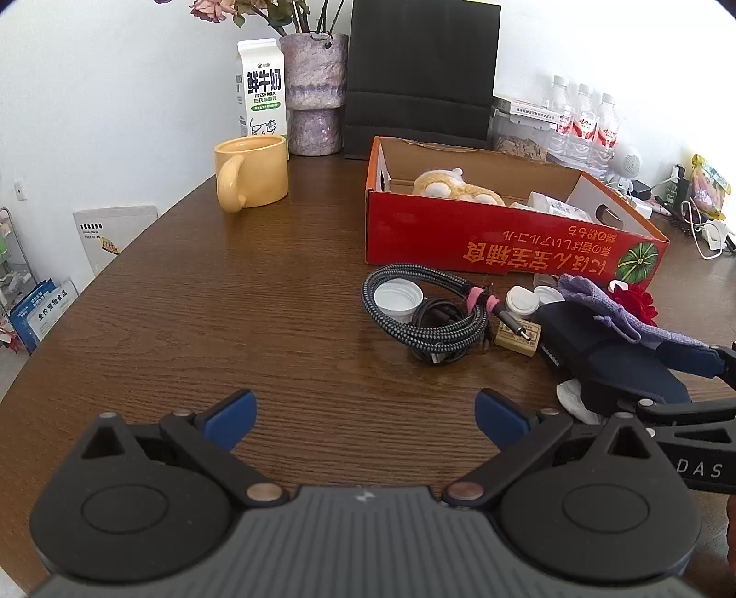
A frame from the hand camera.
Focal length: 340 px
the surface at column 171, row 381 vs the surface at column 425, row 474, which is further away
surface at column 171, row 381
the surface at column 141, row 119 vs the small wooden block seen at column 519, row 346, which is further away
surface at column 141, row 119
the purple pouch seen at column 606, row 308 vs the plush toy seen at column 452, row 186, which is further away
plush toy
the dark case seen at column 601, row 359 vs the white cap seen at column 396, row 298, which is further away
white cap
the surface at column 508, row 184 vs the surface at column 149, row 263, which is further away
surface at column 508, row 184
